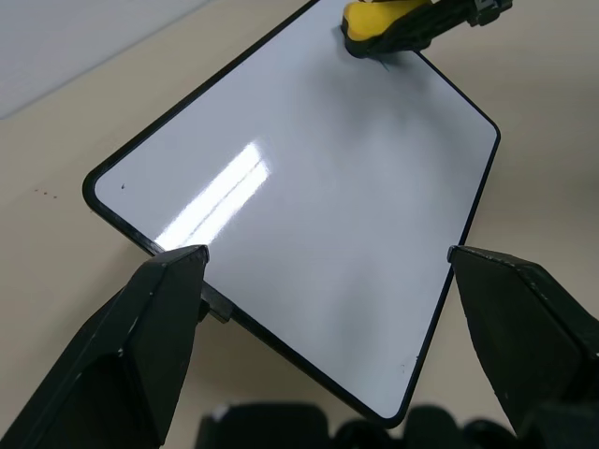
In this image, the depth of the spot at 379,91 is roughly 27.0 centimeters.
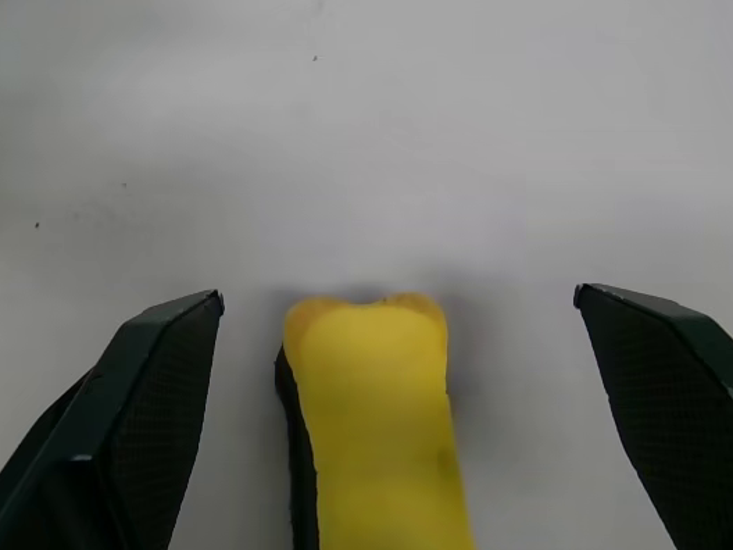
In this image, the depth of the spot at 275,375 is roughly 12.6 centimeters.
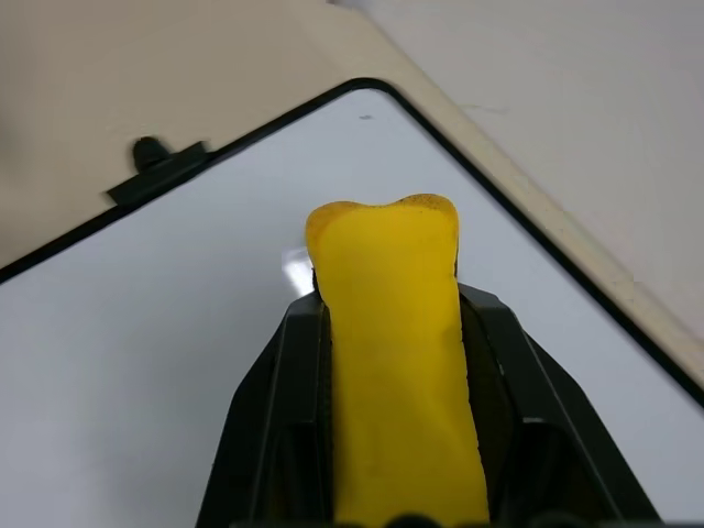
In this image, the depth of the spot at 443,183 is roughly 12.7 centimeters.
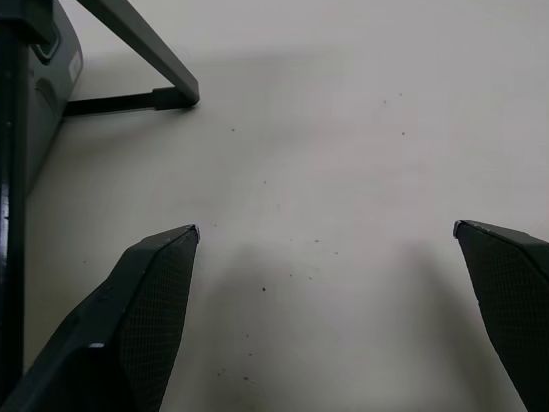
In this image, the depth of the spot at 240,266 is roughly 11.9 centimeters.
